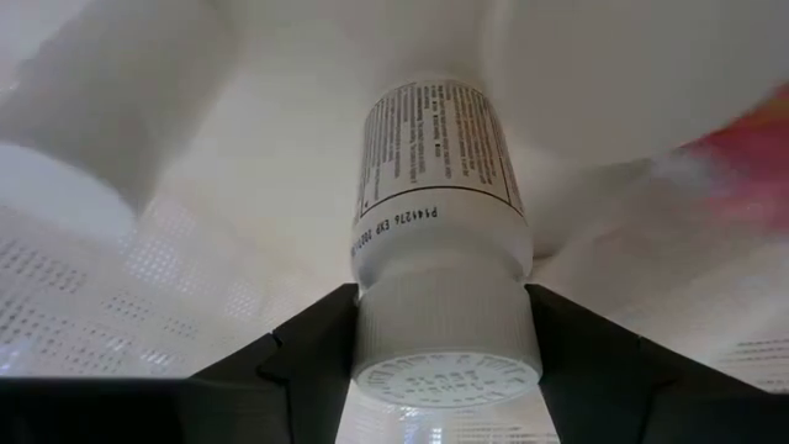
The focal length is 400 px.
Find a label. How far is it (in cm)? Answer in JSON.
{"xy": [434, 137], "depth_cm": 10.5}
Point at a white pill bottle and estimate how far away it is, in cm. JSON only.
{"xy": [448, 352], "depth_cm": 7.6}
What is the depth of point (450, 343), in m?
0.077
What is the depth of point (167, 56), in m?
0.119
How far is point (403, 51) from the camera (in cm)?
13.8
